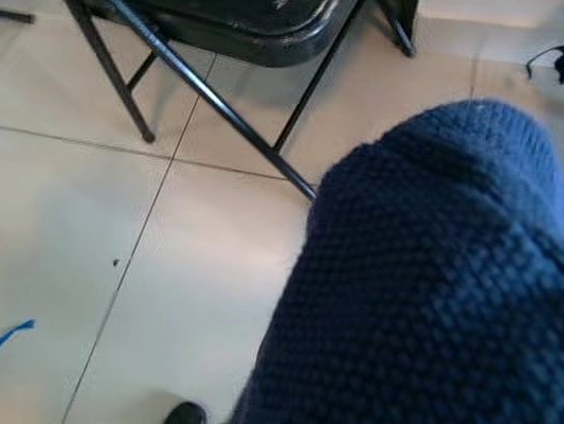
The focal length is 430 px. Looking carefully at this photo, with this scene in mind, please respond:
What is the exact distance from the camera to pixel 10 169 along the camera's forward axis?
1005 millimetres

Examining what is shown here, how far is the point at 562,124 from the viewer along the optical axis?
802 millimetres

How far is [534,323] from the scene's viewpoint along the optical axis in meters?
0.063

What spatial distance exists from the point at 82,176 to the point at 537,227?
1.022m

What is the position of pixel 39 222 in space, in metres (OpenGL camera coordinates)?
(-0.520, -0.021, -0.943)

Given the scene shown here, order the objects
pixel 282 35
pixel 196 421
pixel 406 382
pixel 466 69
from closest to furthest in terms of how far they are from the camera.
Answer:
pixel 406 382 → pixel 282 35 → pixel 196 421 → pixel 466 69

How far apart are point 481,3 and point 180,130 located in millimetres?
678

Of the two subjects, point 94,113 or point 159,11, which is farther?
point 94,113

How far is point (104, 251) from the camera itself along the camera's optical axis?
2.933 feet

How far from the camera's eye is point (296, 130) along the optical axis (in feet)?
2.982

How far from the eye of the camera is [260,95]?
963 mm

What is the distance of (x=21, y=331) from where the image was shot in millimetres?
863

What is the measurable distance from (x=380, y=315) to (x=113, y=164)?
98.0cm

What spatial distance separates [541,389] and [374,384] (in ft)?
0.078

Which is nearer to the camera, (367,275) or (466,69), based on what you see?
(367,275)

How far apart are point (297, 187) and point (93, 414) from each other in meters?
0.546

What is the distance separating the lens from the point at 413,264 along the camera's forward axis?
73 millimetres

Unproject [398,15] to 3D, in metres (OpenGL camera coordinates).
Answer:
(0.251, 0.423, -0.902)

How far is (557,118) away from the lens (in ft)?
2.656

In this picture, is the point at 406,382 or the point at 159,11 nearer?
the point at 406,382

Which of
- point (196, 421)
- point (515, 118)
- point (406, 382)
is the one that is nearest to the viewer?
point (406, 382)

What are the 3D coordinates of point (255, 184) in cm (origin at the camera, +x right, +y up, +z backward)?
(-5.3, 5.6, -88.5)

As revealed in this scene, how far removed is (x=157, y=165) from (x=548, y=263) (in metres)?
0.937
